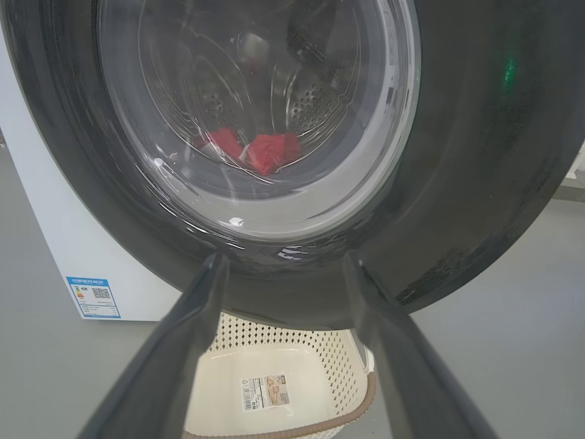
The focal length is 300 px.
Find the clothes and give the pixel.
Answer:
(266, 152)

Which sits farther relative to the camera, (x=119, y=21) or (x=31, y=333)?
(x=31, y=333)

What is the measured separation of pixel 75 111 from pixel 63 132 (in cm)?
2.6

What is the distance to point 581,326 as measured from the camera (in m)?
0.699

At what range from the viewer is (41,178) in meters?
0.363

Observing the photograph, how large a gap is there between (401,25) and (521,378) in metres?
0.668

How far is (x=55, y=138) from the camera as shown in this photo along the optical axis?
0.981 ft

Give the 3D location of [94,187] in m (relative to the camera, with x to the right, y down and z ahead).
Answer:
(-0.228, -0.037, 0.334)

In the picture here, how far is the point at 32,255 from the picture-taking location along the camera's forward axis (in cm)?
65.6

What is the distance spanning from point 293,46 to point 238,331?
0.465 m

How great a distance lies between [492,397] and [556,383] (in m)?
0.158

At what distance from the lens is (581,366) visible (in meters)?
0.613

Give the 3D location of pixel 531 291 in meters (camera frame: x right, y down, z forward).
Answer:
(0.620, 0.188, 0.776)

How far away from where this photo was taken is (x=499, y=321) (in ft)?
2.259

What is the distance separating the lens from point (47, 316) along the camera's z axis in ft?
1.824

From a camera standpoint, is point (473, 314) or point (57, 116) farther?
point (473, 314)

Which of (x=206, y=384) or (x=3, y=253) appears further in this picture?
(x=3, y=253)

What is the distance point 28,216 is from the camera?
0.732 meters

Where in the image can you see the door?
(504, 152)
